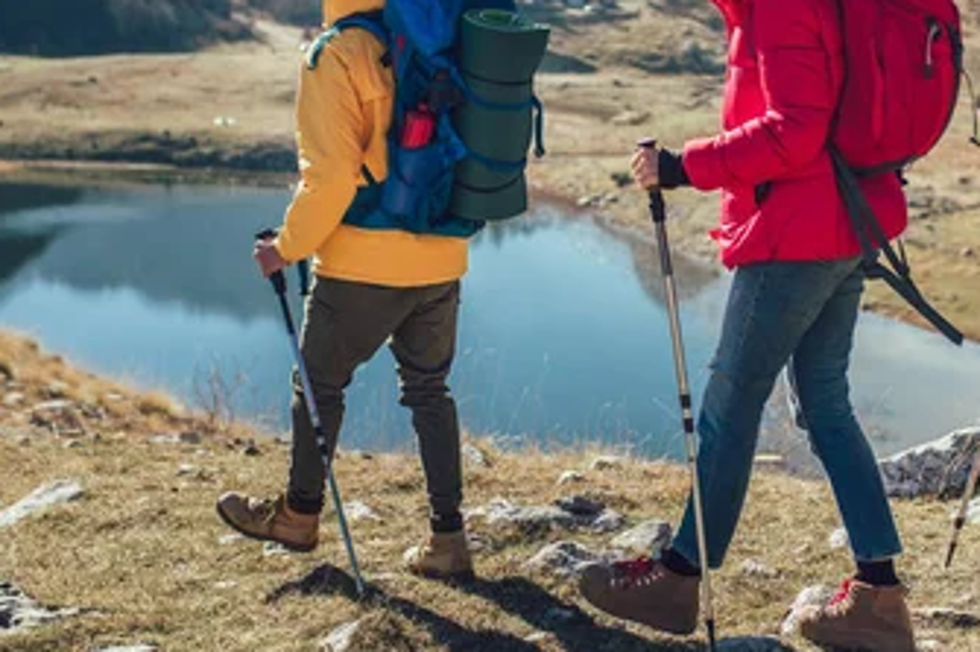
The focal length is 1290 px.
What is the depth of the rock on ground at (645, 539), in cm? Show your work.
Edge pixels: (609, 543), (671, 536)
Physical size ≈ 35.6 cm
Size in the image = √((671 - 609)² + (543 - 536)²) = 62 px
Depth = focal length × physical size / size in the image = 1290 × 35.6 / 62 = 740.7 cm
